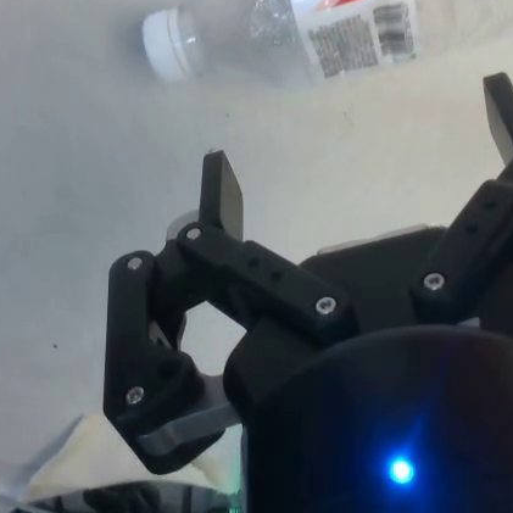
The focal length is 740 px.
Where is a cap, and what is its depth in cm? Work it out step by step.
Position in the image: (165, 50)
Endpoints: (158, 12), (173, 80)
Span in the image = √((173 − 158)² + (80 − 12)²) = 70 px
Physical span ≈ 3.1 cm
Depth = focal length × physical span / span in the image = 740 × 3.1 / 70 = 32.8 cm
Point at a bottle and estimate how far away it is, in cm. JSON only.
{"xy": [319, 4], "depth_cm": 30.3}
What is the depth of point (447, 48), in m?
0.33
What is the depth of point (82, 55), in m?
0.38
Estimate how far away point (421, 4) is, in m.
0.30
